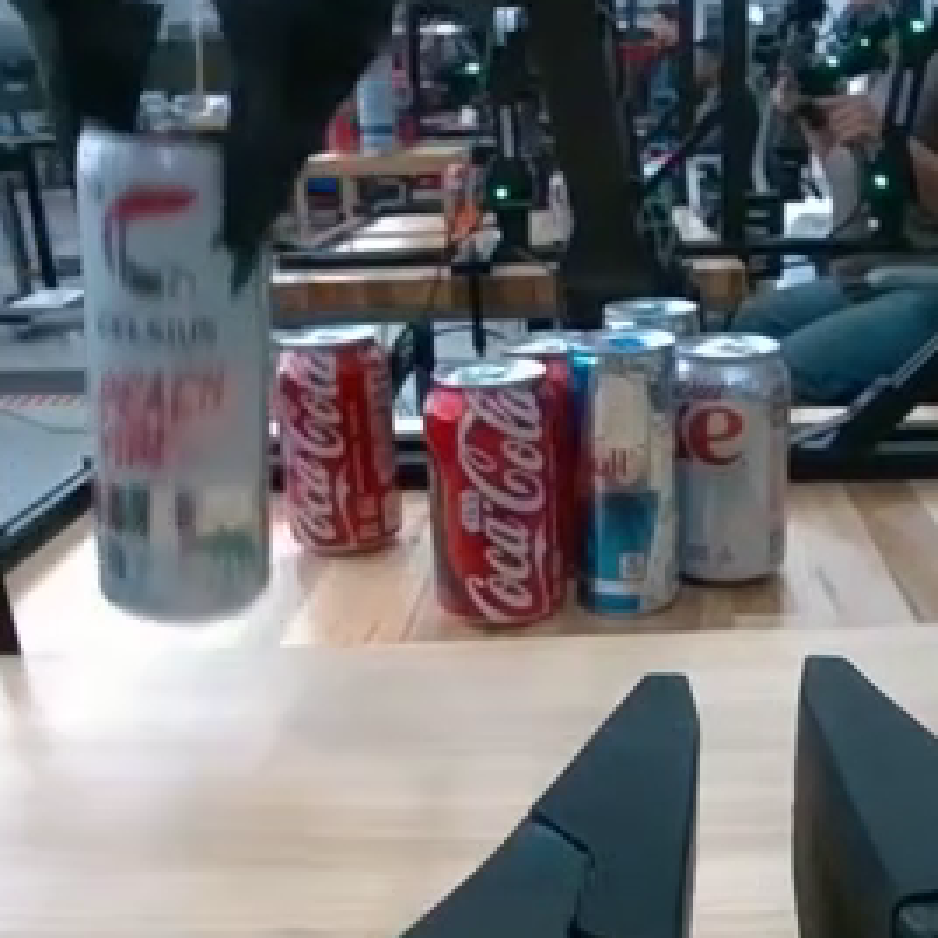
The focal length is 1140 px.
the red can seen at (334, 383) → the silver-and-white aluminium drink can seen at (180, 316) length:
0.273 m
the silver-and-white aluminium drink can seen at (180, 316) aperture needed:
0.056 m
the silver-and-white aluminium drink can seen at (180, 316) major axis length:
0.156 m
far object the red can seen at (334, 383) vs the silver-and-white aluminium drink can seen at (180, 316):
the red can
